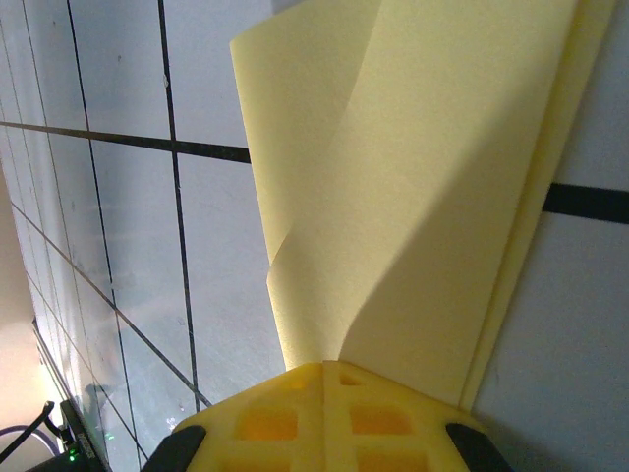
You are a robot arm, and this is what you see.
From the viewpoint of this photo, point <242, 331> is 12.3 cm away.
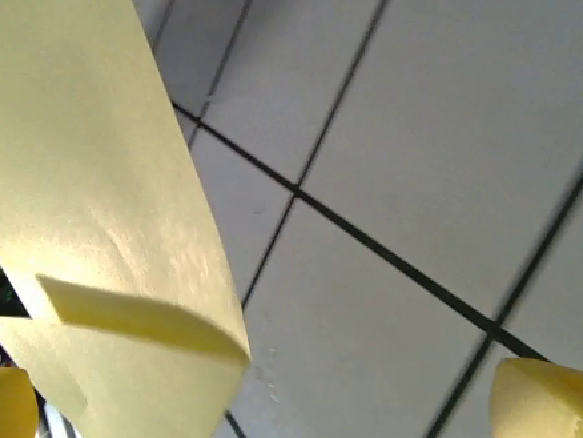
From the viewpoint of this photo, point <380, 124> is 19.8 cm away.
